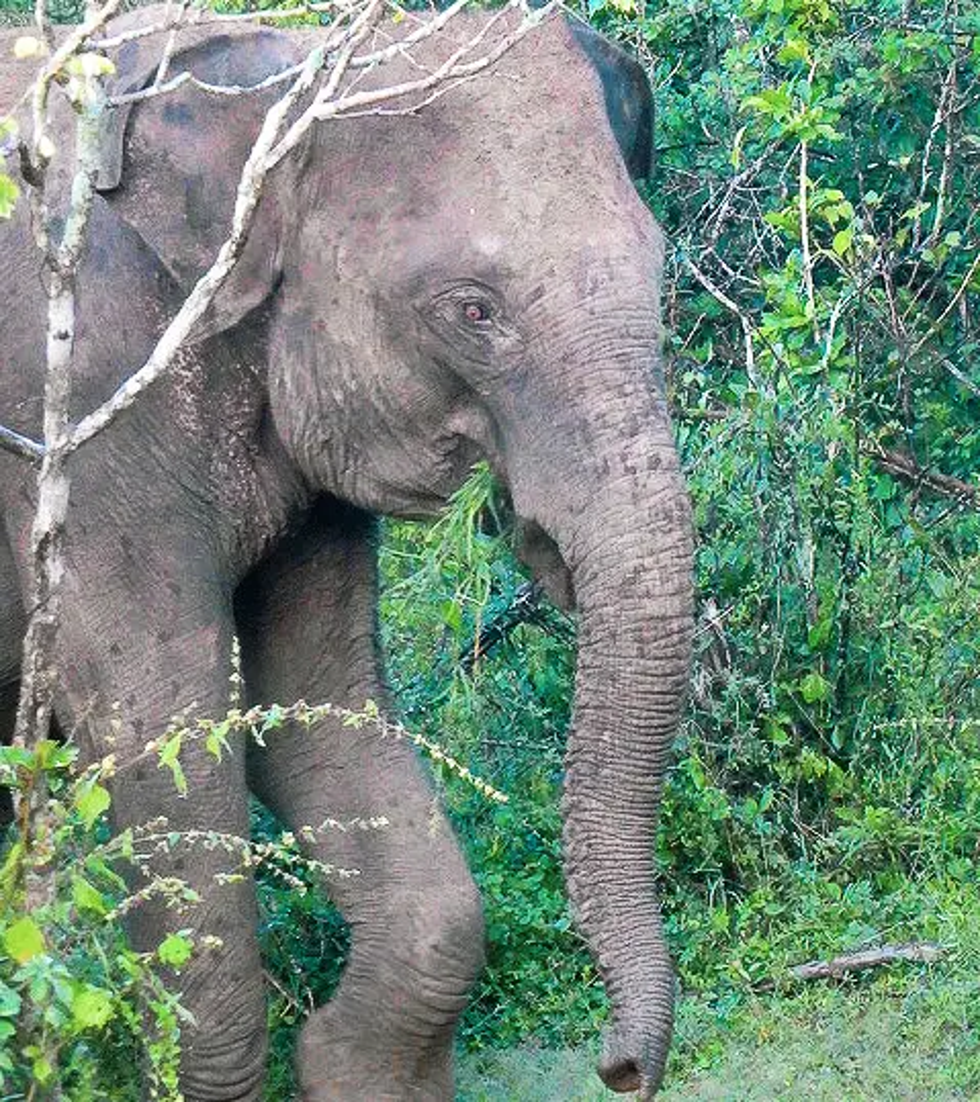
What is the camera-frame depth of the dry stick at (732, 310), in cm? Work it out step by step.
Edges: (685, 254), (757, 387)
Physical span across the view ≈ 39.8 cm
Span in the image = √((757 − 685)² + (387 − 254)²) = 151 px
Focal length ≈ 4760 px
Depth = focal length × physical span ÷ span in the image = 4760 × 39.8 ÷ 151 = 1254.6 cm
